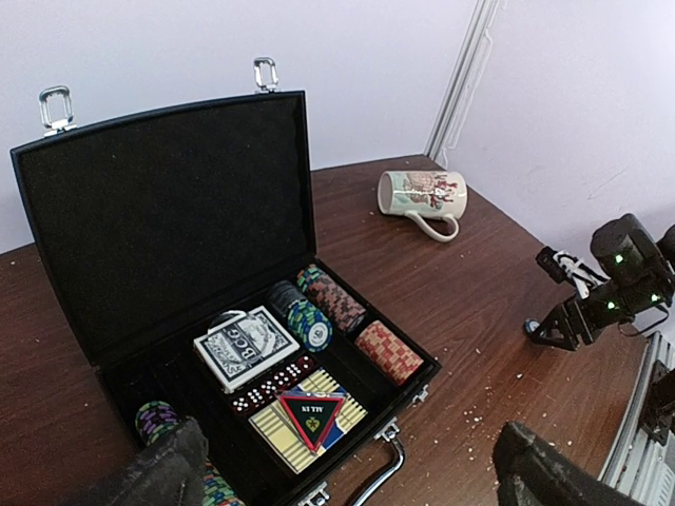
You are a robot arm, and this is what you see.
**Estimate the mug seen at (418, 195)'s real width, not how big it looks in the image. Round it.**
10 cm

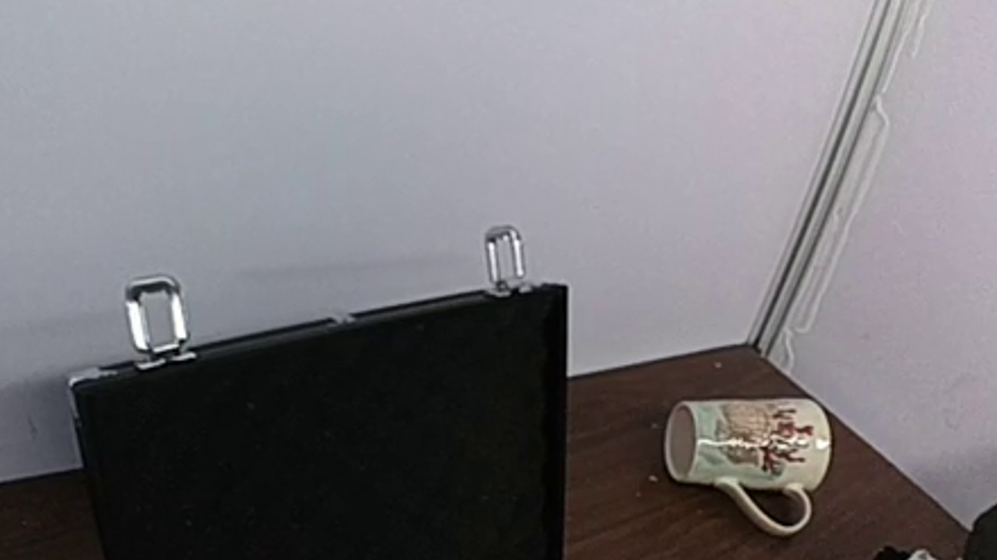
**Estimate the white mug's real width, not how big it looks in the image. Round it.**
11 cm

